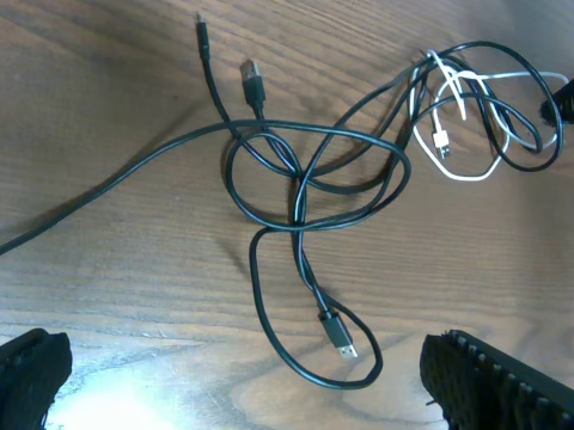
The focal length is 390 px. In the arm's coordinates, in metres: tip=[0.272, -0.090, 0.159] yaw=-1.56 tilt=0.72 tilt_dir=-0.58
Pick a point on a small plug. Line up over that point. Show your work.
Small plug: at (337, 333)
Going straight down, the gripper lands at: (129, 298)
Gap right in the picture ≈ 0.160 m
Gap up in the picture ≈ -0.032 m
Picture right, in the arm's axes = (cos(yaw), sin(yaw)) = (cos(-1.56), sin(-1.56)) = (0.011, -1.000)
Picture up, in the arm's axes = (-sin(yaw), cos(yaw)) = (1.000, 0.011)
Move = gap right × picture right + gap up × picture up = 0.160 × (0.011, -1.000) + (-0.032) × (1.000, 0.011) = (-0.030, -0.160) m
Goal = tip + move = (0.272, -0.090) + (-0.030, -0.160) = (0.242, -0.250) m
Length of the move = √((-0.030)² + (-0.160)²) = 0.163 m
Lined up to begin with (within 0.02 m)? 0.163 ≥ 0.02, so no
